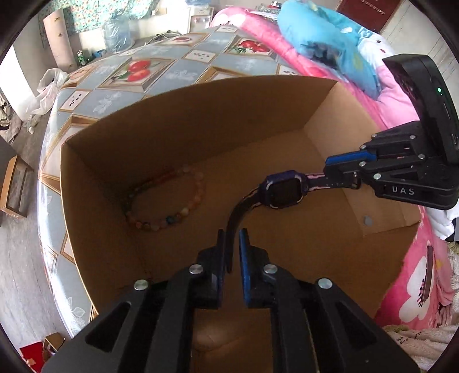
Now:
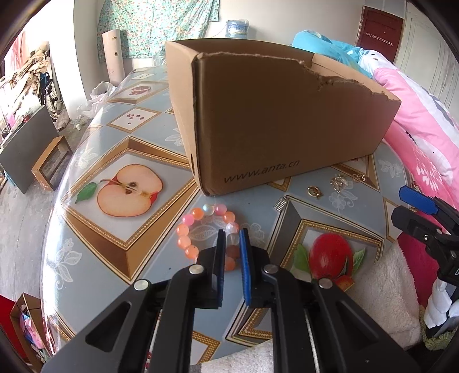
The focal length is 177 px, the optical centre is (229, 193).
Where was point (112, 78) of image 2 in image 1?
[59, 61]
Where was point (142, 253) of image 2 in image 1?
out of view
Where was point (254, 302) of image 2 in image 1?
on the gripper
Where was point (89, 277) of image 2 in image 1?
out of view
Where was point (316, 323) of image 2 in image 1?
on the gripper
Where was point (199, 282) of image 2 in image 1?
on the gripper
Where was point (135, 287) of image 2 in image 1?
on the gripper
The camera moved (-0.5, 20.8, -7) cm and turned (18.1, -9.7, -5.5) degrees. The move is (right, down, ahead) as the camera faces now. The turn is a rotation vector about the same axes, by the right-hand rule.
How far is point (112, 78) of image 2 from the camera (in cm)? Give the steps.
Same point in image 1: (59, 61)
Lens distortion: too large to triangulate
Depth ≈ 126.5 cm
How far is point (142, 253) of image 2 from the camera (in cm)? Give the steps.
Same point in image 1: out of view, so can't triangulate
Depth ≈ 11.6 cm
